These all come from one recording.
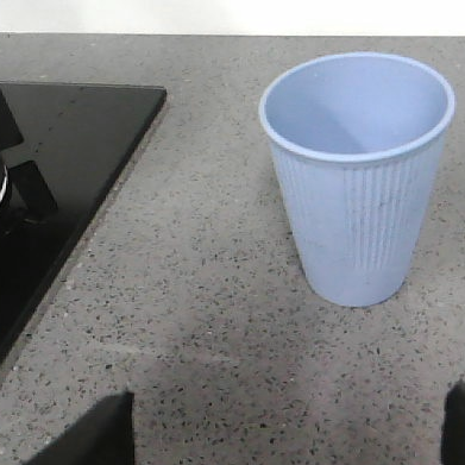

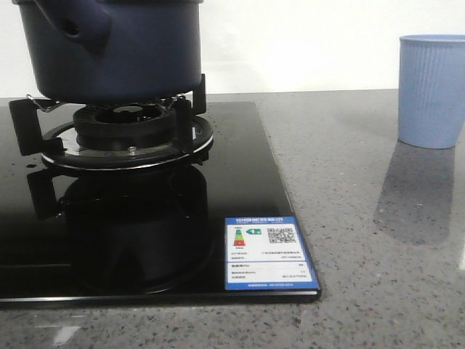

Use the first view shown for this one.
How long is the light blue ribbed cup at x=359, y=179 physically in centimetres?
Approx. 11.6 cm.
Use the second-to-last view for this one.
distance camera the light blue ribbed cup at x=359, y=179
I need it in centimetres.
Approx. 22.9 cm.
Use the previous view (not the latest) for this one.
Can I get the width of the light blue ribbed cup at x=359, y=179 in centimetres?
Approx. 7.4 cm.
